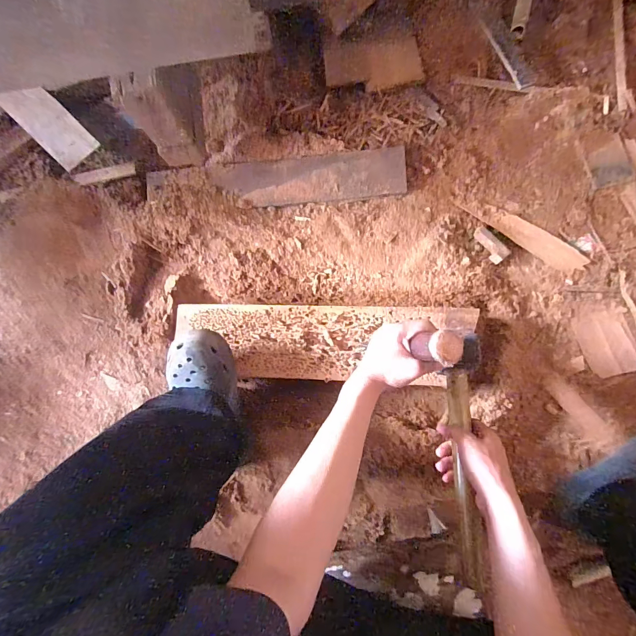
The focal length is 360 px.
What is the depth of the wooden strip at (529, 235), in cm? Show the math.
Opposite edges: (456, 199), (572, 271)
Actual size ~ 24.4 cm
Apparent size = sqrt((572 - 456)**2 + (271 - 199)**2) = 137 px
Depth = focal length * actual size / apparent size = 360 * 24.4 / 137 = 64.1 cm
